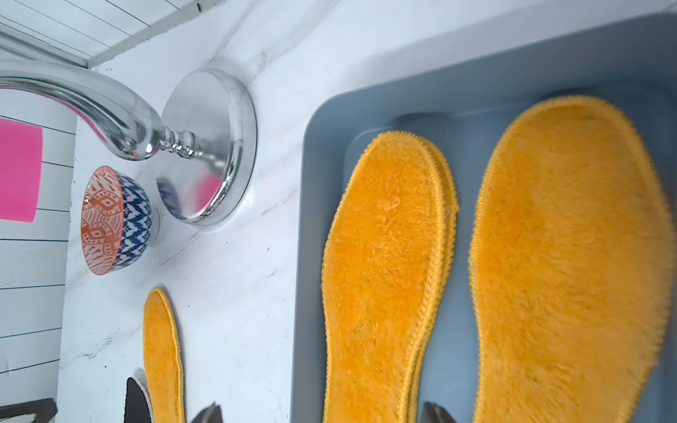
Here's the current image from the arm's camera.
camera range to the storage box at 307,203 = 8.7in.
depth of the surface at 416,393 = 7.5in.
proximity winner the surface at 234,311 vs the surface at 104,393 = The surface at 234,311.
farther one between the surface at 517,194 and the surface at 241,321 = The surface at 241,321.
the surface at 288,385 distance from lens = 10.1in.
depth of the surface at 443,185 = 7.5in.
